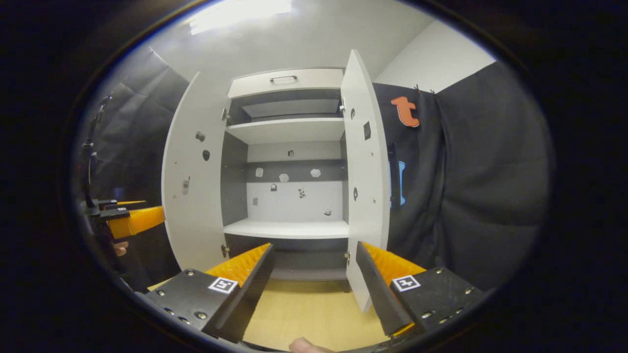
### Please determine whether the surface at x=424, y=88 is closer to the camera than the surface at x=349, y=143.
nope

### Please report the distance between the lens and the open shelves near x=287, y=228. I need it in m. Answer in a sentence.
The distance between the camera and the open shelves near x=287, y=228 comes out to 0.629 m.

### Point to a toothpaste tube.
I can't tell, because I don't see any toothpaste tube.

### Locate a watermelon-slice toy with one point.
No watermelon-slice toy in view, so I can't say.

